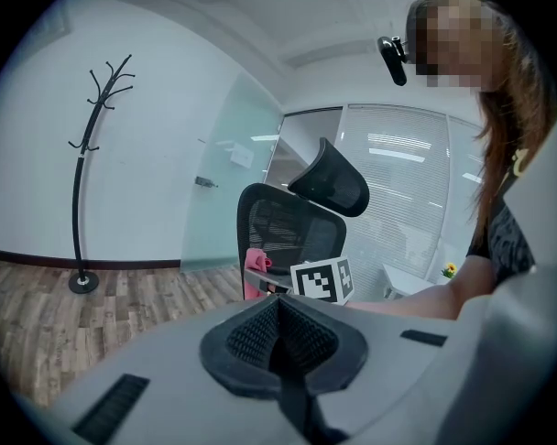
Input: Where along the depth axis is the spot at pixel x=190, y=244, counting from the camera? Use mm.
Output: Approximately 1322 millimeters.
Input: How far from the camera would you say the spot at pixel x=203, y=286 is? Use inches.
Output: Approximately 48.3 inches.
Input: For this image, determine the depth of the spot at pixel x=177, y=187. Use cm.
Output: Approximately 111.2 centimeters.
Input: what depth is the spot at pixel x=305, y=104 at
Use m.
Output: Approximately 1.518 meters.
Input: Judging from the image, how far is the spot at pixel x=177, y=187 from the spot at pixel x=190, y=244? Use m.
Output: Approximately 0.606 meters.
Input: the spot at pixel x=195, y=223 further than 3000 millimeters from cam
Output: No.
